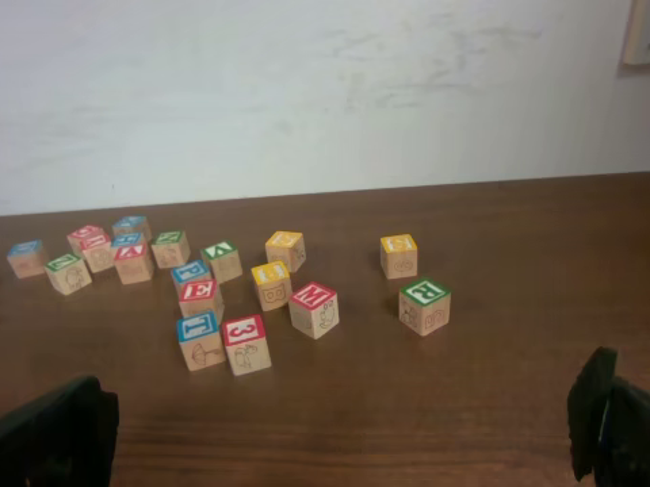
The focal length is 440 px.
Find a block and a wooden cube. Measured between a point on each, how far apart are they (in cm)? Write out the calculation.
Block: pixel (425, 296), depth ≈ 35.0 cm
Wooden cube: pixel (314, 313), depth ≈ 35.1 cm
Gap in the image plane ≈ 8.9 cm
Depth gap = 35.1 - 35.0 = 0.1 cm
Straight-line distance = √(gap in the image plane² + depth gap²) = √(8.9² + 0.1²) = 8.9 cm
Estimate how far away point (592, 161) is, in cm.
58.6
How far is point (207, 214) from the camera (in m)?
0.605
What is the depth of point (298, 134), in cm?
59.0
